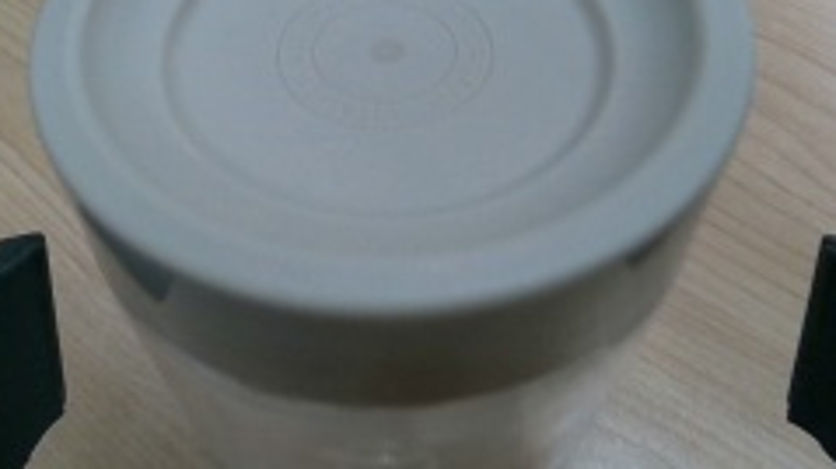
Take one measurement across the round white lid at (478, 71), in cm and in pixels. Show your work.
Actual span ≈ 7.5 cm
Opposite edges: (33, 71), (750, 71)
Apparent span = 750 − 33 = 717 px
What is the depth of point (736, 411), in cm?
14.4
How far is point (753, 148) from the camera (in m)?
0.18
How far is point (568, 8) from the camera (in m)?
0.09
